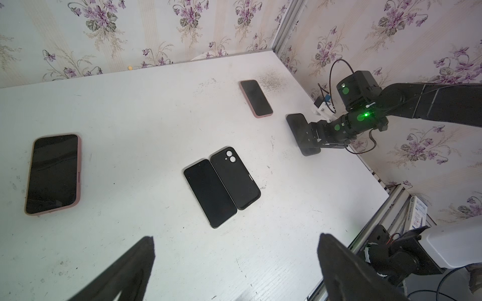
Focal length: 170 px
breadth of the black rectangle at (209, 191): 7cm
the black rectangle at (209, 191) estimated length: 14cm
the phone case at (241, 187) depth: 43cm
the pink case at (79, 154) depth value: 36cm
